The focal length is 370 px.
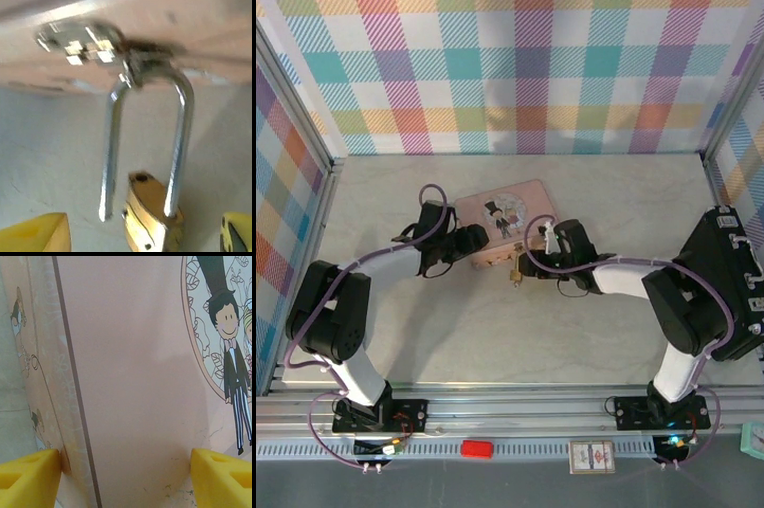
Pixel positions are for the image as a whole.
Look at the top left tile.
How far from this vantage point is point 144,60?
3.62 inches

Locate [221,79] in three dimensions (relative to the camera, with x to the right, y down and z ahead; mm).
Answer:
(34, -17, 129)

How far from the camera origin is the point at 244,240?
76mm

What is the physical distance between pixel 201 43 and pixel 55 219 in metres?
0.053

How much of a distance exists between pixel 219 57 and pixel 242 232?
0.044 meters

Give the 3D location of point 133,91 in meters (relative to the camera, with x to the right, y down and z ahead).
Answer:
(0.004, -0.016, 0.166)

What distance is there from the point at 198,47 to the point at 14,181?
15.8 centimetres

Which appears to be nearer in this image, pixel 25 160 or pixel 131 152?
pixel 131 152

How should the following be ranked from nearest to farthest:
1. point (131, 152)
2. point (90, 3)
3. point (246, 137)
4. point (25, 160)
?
point (90, 3) < point (246, 137) < point (131, 152) < point (25, 160)

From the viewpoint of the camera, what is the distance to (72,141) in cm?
18.7

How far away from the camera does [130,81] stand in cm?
9.5

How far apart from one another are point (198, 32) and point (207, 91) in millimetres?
68

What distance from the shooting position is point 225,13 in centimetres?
6.6

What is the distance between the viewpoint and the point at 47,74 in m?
0.134

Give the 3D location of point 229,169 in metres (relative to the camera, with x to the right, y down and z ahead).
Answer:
(0.038, 0.016, 0.134)

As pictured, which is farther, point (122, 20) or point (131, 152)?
point (131, 152)

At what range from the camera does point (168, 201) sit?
123 mm

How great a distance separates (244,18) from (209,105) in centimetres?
7.5

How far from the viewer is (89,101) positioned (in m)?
0.183

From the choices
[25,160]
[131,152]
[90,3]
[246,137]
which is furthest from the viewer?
[25,160]

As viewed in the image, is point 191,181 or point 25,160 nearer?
point 191,181

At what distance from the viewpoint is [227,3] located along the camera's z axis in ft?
0.203
